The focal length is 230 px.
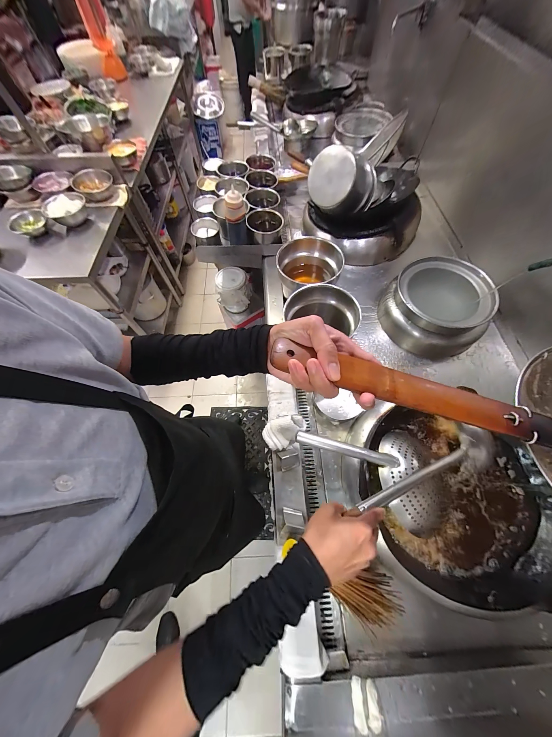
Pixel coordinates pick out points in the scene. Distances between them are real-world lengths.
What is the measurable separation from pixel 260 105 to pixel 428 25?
0.94m

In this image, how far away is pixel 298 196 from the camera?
1300 mm

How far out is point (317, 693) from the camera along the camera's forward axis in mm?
517

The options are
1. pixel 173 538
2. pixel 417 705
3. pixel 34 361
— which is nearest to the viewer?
pixel 34 361

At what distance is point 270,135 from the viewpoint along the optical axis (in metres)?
1.52

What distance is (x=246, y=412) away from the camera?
1.54m

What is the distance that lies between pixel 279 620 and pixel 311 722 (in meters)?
0.49

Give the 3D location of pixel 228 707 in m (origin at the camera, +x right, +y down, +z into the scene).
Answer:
(-0.208, 1.479, 1.013)

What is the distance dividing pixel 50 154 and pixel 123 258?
48.9cm

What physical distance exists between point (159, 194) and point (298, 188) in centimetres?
114.5

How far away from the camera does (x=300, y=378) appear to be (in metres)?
0.25

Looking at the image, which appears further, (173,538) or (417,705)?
(417,705)

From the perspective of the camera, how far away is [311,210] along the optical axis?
1.08 meters

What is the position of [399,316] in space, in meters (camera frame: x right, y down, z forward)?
(0.462, -0.194, 0.865)

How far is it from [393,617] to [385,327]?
85.4 cm

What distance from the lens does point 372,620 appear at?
538 mm

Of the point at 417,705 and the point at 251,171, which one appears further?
the point at 251,171

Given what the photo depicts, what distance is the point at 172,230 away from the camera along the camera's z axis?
2.11 m

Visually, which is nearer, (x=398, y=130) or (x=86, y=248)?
(x=398, y=130)

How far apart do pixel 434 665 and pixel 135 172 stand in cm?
215.9

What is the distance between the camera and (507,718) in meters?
0.46

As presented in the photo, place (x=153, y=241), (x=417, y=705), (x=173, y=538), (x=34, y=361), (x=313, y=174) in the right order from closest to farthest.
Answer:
(x=34, y=361)
(x=173, y=538)
(x=417, y=705)
(x=313, y=174)
(x=153, y=241)

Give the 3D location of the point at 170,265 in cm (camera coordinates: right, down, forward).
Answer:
(-81.7, -79.6, 179.0)
